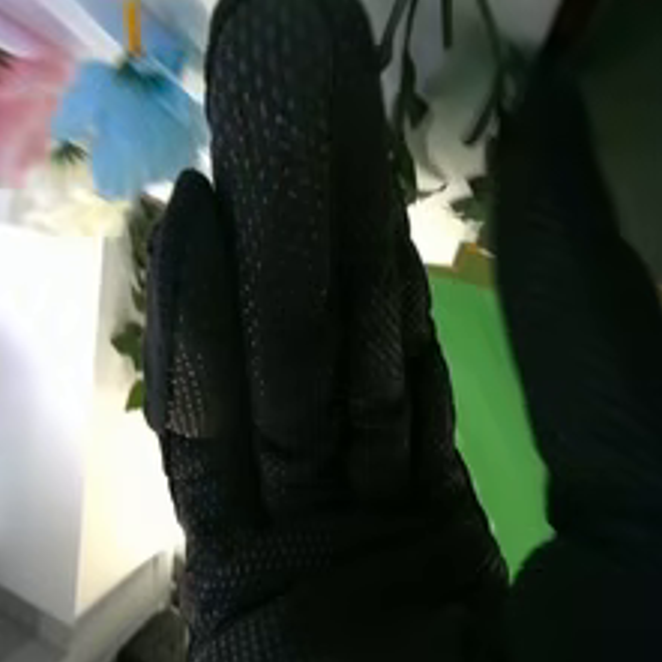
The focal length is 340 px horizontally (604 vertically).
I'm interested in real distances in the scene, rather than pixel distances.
- d(the spot at pixel x=130, y=609, the spot at pixel x=67, y=450): 1.06 meters
- the spot at pixel x=495, y=354 / the spot at pixel x=37, y=336 distance: 3.31 meters
- farther object (the spot at pixel x=495, y=354 | the spot at pixel x=37, y=336): The spot at pixel x=37, y=336
- the spot at pixel x=40, y=486–the spot at pixel x=1, y=238 distance: 1.17 meters
- the spot at pixel x=130, y=609 vs the spot at pixel x=67, y=450 closest: The spot at pixel x=67, y=450
- camera depth of the spot at pixel x=40, y=486: 2.71 meters
